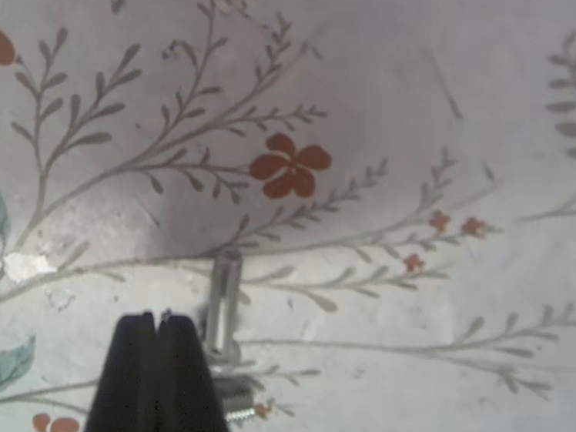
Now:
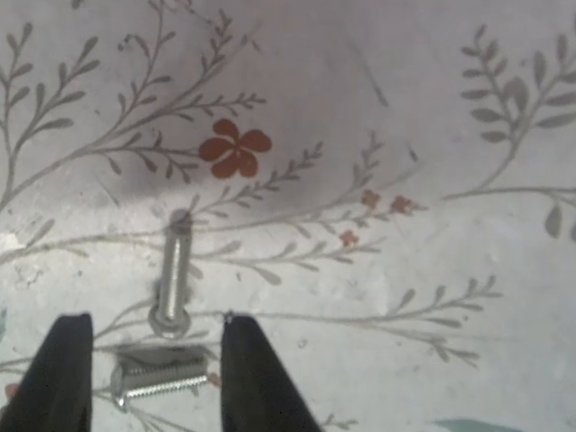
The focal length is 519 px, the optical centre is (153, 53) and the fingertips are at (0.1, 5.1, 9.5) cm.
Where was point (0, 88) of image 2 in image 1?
[30, 100]
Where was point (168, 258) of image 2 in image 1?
[215, 283]
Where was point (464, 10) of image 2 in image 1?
[554, 14]
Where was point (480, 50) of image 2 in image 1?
[570, 58]
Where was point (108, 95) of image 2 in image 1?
[151, 108]
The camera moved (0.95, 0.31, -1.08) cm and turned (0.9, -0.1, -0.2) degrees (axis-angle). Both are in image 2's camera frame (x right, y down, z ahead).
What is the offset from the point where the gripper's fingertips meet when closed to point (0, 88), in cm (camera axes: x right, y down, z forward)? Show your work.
Match in image 1: (30, 100)
Lens distortion: small
With the camera's turn undone = (30, 100) rotated by (-0.9, 0.1, 0.2) degrees = (31, 108)
Disparity in x = 31 - 0 = 31 px
Pixels from centre = 31 - 153 = -122 px
Depth = (focal length · move right - pixels from centre · move ahead) / disparity = (519 · 0.95 - (-122) · (-1.08)) / 31 = (493.05 - 131.76) / 31 = 361.29 / 31 = 11.7 cm
Right of the camera = (x - centre x) · depth / focal length = (0 - 153) · 11.7 / 519 = -3.4 cm
Down from the camera = (y - centre y) · depth / focal length = (88 - 53) · 11.7 / 519 = 0.8 cm
From the fingertips = (right, down, depth) - fingertips = (-3.4, 0.8, 11.7) - (0.1, 5.1, 9.5) = (-3.5, -4.3, 2.2) cm
Would closing now pinch that exact spot? no
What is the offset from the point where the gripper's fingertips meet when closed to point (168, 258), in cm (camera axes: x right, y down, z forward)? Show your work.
Match in image 1: (215, 283)
Lens distortion: small
With the camera's turn undone = (215, 283) rotated by (-0.9, 0.1, 0.2) degrees = (216, 293)
Disparity in x = 216 - 168 = 48 px
Pixels from centre = 216 - 153 = 63 px
Depth = (focal length · move right - pixels from centre · move ahead) / disparity = (519 · 0.95 - 63 · (-1.08)) / 48 = (493.05 - (-68.04)) / 48 = 561.09 / 48 = 11.7 cm
Right of the camera ≈ 0.3 cm
Down from the camera ≈ 4.3 cm
From the fingertips = (right, down, depth) - fingertips = (0.3, 4.3, 11.7) - (0.1, 5.1, 9.5) = (0.2, -0.8, 2.2) cm
Would closing now pinch that exact spot? no
